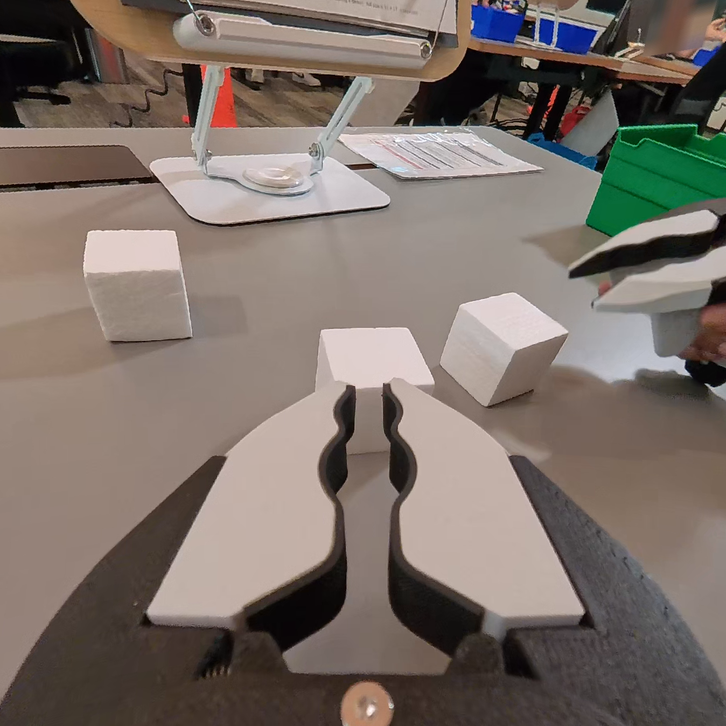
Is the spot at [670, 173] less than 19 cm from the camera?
No.
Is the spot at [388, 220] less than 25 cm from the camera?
No.
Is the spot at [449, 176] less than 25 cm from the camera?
No.
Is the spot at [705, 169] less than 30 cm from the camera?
No.
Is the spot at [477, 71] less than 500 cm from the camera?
Yes.
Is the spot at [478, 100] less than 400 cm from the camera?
Yes.
